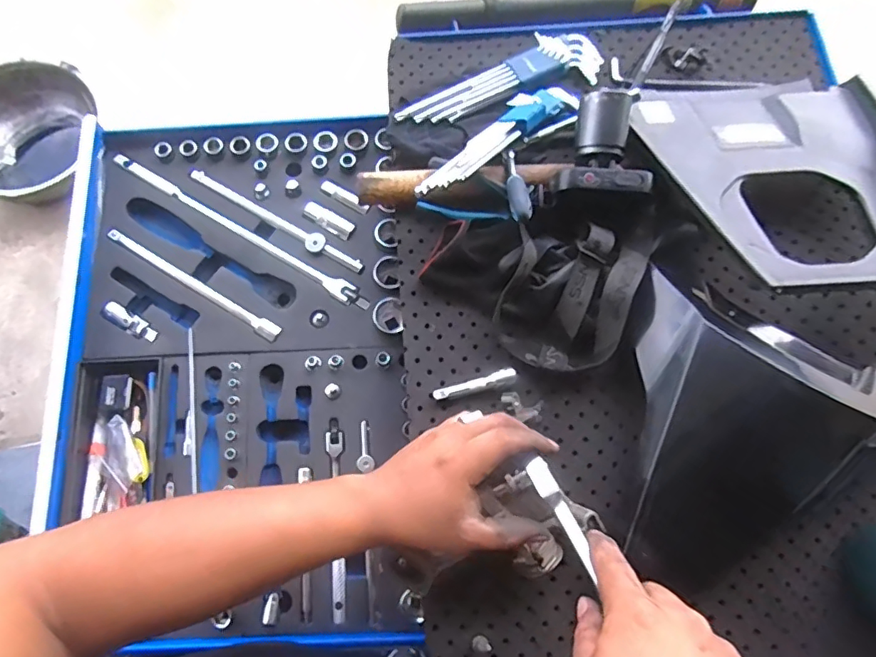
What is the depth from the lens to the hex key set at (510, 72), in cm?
56.7
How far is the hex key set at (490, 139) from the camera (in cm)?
51.3
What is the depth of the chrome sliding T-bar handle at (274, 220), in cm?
63.5
